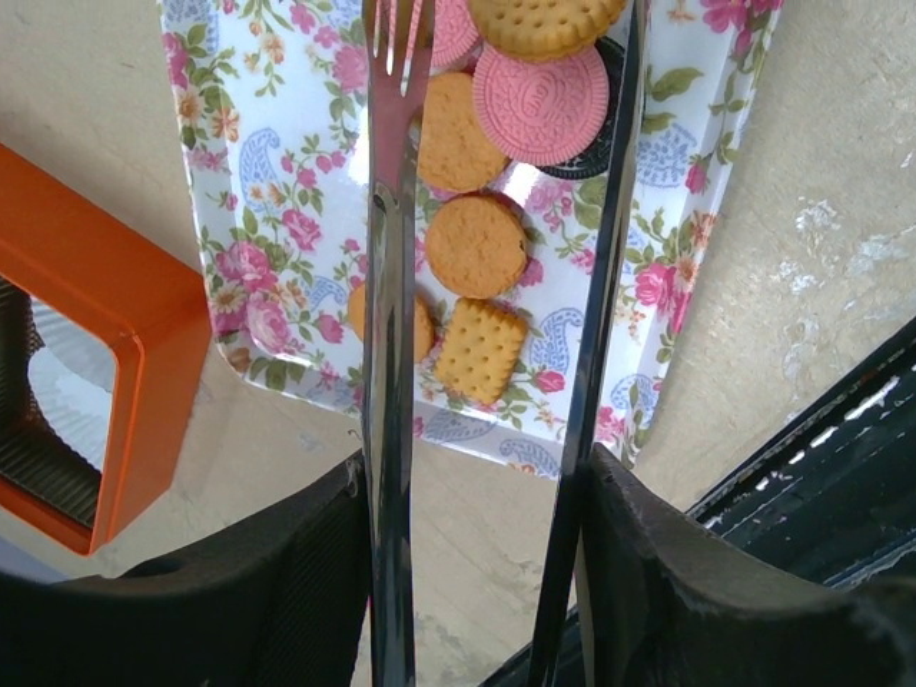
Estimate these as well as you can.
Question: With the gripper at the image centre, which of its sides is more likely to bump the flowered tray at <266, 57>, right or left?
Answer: left

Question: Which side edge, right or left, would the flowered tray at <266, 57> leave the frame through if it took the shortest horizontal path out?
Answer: left

